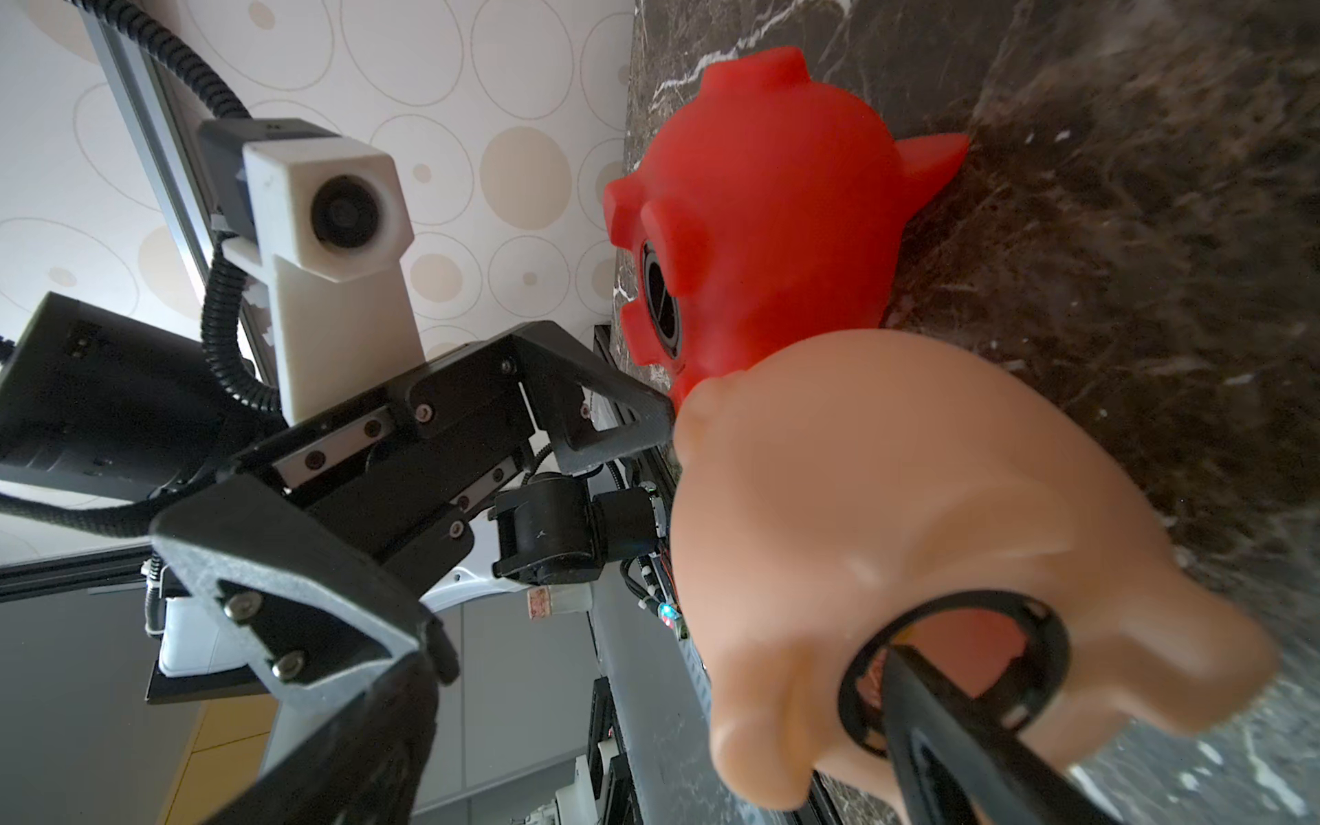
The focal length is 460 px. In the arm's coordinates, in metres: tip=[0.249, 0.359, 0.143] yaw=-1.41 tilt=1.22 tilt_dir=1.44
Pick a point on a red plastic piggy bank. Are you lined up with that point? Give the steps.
Red plastic piggy bank: pixel (763, 207)
Going straight down, the gripper lands at: (709, 659)
Gap right in the image ≈ -0.050 m (measured in the arm's xy plane; from this camera angle, the point appears right of the landing spot)
Gap up in the image ≈ 0.097 m
Image right, in the arm's axes = (cos(yaw), sin(yaw)) = (cos(-1.41), sin(-1.41)) = (0.160, -0.987)
Image up, in the arm's axes = (-sin(yaw), cos(yaw)) = (0.987, 0.160)
Move = gap right × image right + gap up × image up = -0.050 × (0.160, -0.987) + 0.097 × (0.987, 0.160) = (0.088, 0.065) m
Target = tip + move = (0.249, 0.359) + (0.088, 0.065) = (0.337, 0.424) m
Length of the move = √(0.088² + 0.065²) = 0.109 m
Lined up (within 0.02 m)? 0.109 ≥ 0.02, so no
